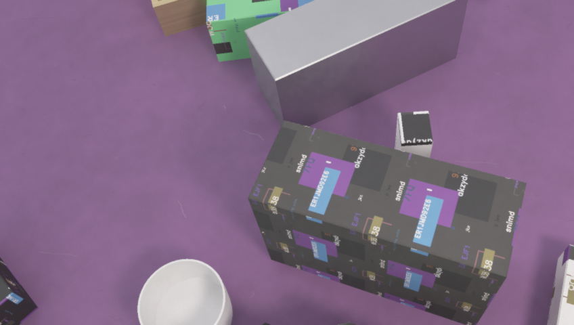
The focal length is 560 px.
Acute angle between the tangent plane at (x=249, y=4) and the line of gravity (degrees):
90
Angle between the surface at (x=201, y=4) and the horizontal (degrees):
90
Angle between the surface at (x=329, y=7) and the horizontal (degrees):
0
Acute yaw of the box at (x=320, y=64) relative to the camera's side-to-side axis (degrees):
25
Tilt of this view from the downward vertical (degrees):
32
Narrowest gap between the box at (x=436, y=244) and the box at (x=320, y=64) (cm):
5.3
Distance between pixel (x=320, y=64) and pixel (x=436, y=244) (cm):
16.7
